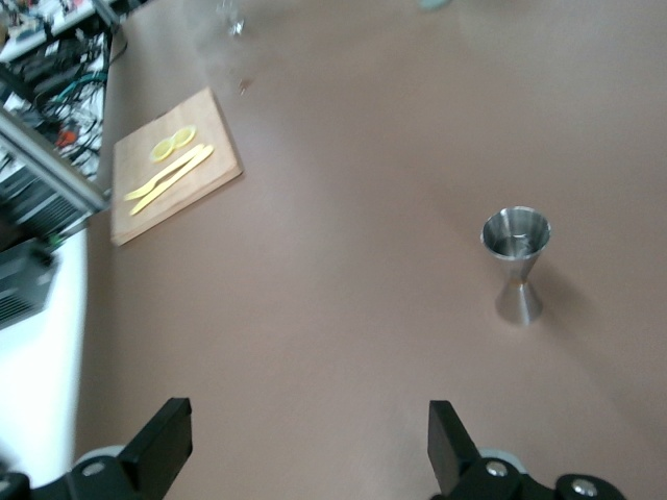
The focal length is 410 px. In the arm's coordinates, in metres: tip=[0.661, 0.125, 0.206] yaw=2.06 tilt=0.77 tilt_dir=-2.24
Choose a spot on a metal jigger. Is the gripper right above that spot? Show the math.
Metal jigger: at (515, 234)
Spot straight below the gripper: (421, 466)
Offset right in the picture ≈ 0.111 m
Offset up in the picture ≈ 0.151 m
Picture right, in the arm's axes = (cos(yaw), sin(yaw)) = (cos(2.06), sin(2.06)) = (-0.470, 0.883)
Picture up, in the arm's axes = (-sin(yaw), cos(yaw)) = (-0.883, -0.470)
Move = offset right * picture right + offset up * picture up = 0.111 * (-0.470, 0.883) + 0.151 * (-0.883, -0.470) = (-0.186, 0.027) m
Target = tip + move = (0.661, 0.125) + (-0.186, 0.027) = (0.475, 0.152) m
Distance to move = sqrt((-0.186)^2 + 0.027^2) = 0.188 m
Lined up (within 0.02 m)? 0.188 >= 0.02, so no
